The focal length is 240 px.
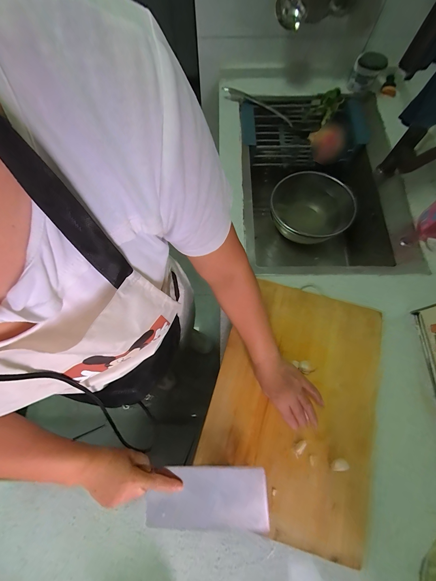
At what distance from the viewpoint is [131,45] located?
13.3 centimetres

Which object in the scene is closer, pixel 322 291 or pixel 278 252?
pixel 322 291

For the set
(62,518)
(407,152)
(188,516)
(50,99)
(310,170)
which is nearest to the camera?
(50,99)

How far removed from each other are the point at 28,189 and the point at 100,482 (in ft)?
1.413

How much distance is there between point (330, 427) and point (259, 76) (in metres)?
1.034

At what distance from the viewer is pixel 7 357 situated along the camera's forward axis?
20.3 centimetres

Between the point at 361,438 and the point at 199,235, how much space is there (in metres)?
0.488

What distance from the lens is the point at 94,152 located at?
149 mm

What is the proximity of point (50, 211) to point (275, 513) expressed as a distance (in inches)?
21.70

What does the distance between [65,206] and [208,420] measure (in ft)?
1.463

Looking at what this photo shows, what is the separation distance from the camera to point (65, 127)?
13.6cm

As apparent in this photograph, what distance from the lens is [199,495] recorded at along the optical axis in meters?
0.394

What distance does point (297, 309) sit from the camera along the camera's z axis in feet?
1.785

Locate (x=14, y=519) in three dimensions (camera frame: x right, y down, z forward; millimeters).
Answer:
(-369, 415, 434)

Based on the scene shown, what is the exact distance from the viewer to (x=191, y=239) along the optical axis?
9.73 inches

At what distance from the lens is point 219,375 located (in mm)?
498

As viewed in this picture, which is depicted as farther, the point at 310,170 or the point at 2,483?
the point at 310,170

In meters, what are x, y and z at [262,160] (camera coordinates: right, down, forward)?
(0.153, -0.448, 0.825)

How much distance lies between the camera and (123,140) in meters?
0.151

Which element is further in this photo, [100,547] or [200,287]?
[200,287]

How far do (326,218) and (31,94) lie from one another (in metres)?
0.834

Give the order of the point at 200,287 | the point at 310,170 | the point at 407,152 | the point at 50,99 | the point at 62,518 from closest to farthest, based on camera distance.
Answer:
the point at 50,99, the point at 62,518, the point at 407,152, the point at 310,170, the point at 200,287

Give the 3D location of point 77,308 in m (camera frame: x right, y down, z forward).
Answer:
(-0.128, 0.016, 0.219)
